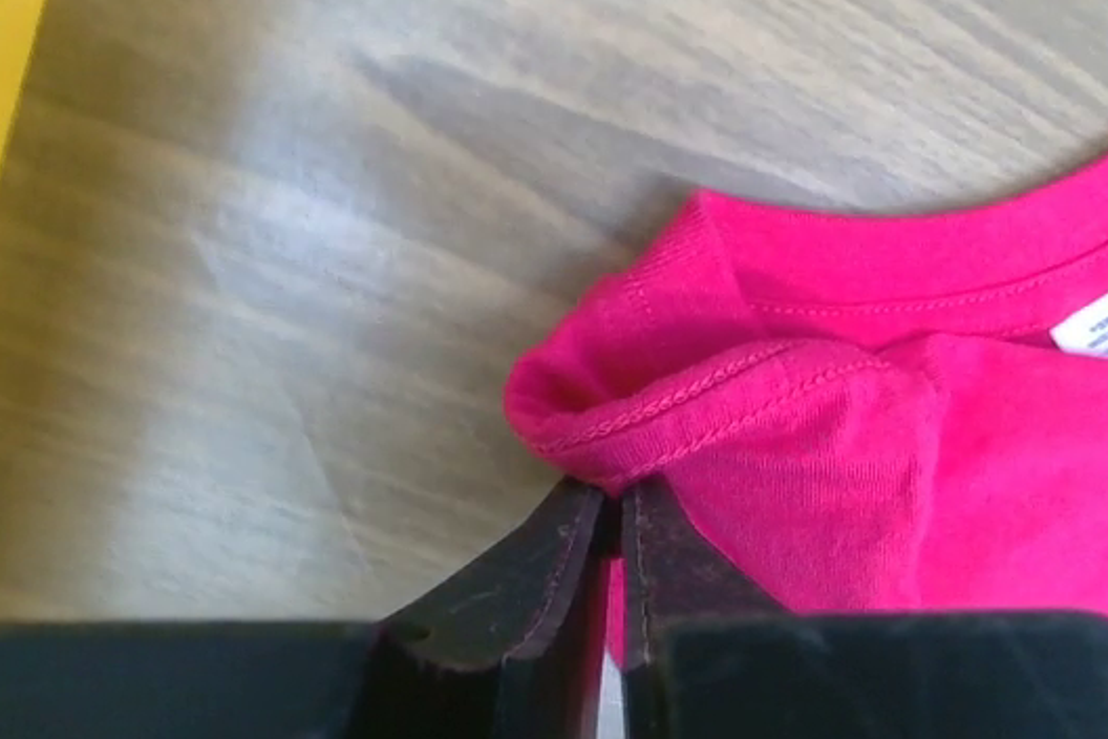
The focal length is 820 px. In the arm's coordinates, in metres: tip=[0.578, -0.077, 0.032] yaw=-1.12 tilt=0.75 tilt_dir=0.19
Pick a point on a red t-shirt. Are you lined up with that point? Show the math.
Red t-shirt: at (850, 393)
Going straight down, the gripper lands at: (612, 466)
Offset right in the picture ~ 0.041 m
Offset up in the picture ~ 0.015 m
Picture right, in the arm's axes = (cos(yaw), sin(yaw)) = (cos(-1.12), sin(-1.12)) = (0.436, -0.900)
Picture up, in the arm's axes = (-sin(yaw), cos(yaw)) = (0.900, 0.436)
Move = offset right * picture right + offset up * picture up = 0.041 * (0.436, -0.900) + 0.015 * (0.900, 0.436) = (0.031, -0.030) m
New position = tip + move = (0.578, -0.077) + (0.031, -0.030) = (0.609, -0.107) m
Distance to move = sqrt(0.031**2 + (-0.030)**2) = 0.043 m
Lined up (within 0.02 m)? 0.043 >= 0.02, so no
